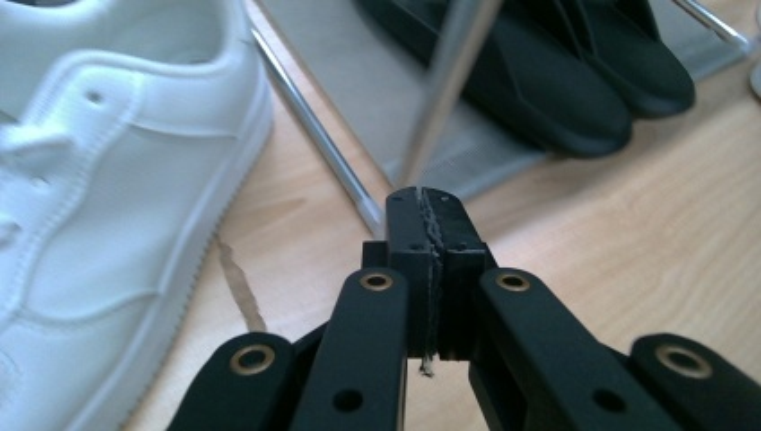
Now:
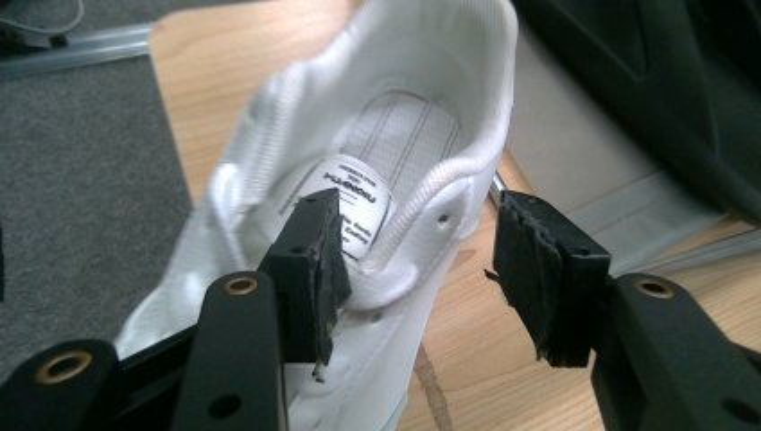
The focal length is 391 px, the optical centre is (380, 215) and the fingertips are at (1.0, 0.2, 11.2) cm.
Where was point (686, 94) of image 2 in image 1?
[485, 48]
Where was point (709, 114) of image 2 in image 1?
[504, 61]
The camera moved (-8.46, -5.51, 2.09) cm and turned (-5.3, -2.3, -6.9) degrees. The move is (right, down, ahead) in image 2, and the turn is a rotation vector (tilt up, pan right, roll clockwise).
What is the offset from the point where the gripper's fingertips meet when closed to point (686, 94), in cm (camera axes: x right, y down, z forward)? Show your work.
In image 1: (485, 48)
Lens distortion: small
Without the rotation = (485, 48) rotated by (5.3, 2.3, 6.9) degrees = (530, 17)
Parallax in x = 530 - 686 = -156 px
Pixels from centre = 530 - 380 = 150 px
Depth = (focal length * move right - pixels from centre * move ahead) / parallax = (391 * (-8.46) - 150 * 2.09) / (-156) = (-3307.86 - 313.5) / (-156) = -3621.36 / (-156) = 23.2 cm
Right of the camera: about 18.4 cm
Down from the camera: about -7.3 cm
From the fingertips = (right, down, depth) - fingertips = (18.4, -7.3, 23.2) - (1.0, 0.2, 11.2) = (17.4, -7.5, 12.0) cm
Would the fingertips close on that exact spot? no
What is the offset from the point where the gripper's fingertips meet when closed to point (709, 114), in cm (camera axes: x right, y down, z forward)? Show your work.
In image 1: (504, 61)
Lens distortion: small
Without the rotation = (504, 61) rotated by (5.3, 2.3, 6.9) degrees = (548, 33)
Parallax in x = 548 - 709 = -161 px
Pixels from centre = 548 - 380 = 168 px
Depth = (focal length * move right - pixels from centre * move ahead) / parallax = (391 * (-8.46) - 168 * 2.09) / (-161) = (-3307.86 - 351.12) / (-161) = -3658.98 / (-161) = 22.7 cm
Right of the camera: about 19.3 cm
Down from the camera: about -6.0 cm
From the fingertips = (right, down, depth) - fingertips = (19.3, -6.0, 22.7) - (1.0, 0.2, 11.2) = (18.3, -6.2, 11.5) cm
Would the fingertips close on that exact spot? no
